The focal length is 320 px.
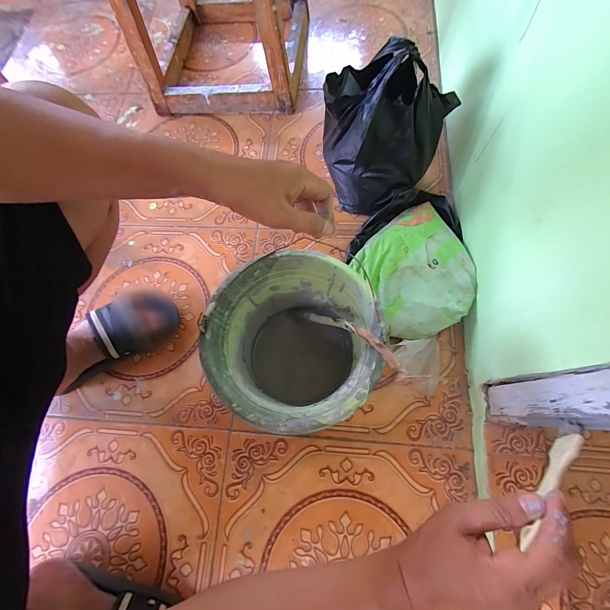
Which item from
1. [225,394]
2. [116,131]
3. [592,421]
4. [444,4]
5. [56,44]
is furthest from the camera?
[56,44]

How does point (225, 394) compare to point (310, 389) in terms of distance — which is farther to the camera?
point (310, 389)

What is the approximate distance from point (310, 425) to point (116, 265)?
1.768ft

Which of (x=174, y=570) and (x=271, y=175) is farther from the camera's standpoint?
(x=174, y=570)

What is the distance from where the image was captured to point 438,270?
0.541 metres

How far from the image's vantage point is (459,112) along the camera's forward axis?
65.4 centimetres

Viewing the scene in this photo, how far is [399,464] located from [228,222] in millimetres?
564

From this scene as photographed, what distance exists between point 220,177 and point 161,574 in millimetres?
578

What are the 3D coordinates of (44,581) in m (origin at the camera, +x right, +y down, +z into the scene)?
(-0.349, 0.370, 0.423)

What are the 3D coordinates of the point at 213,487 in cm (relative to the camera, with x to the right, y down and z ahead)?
(-15.0, 29.8, 51.6)

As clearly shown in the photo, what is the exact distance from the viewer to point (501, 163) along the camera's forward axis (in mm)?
498

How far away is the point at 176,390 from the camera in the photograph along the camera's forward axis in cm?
57.2

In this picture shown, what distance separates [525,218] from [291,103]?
0.583m

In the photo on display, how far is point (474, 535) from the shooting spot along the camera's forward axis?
0.259 metres

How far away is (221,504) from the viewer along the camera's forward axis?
506 mm

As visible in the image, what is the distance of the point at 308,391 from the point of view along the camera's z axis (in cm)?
55.2

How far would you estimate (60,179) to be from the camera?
253 millimetres

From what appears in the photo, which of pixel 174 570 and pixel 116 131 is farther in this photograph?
pixel 174 570

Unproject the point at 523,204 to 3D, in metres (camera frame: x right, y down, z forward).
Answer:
(0.291, -0.135, 0.422)

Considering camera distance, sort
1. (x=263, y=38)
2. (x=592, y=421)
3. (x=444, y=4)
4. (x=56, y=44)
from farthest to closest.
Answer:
1. (x=56, y=44)
2. (x=444, y=4)
3. (x=263, y=38)
4. (x=592, y=421)

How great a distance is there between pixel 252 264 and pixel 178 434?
0.329 m

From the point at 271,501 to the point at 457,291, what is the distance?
18.02 inches

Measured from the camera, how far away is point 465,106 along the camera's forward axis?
24.85 inches
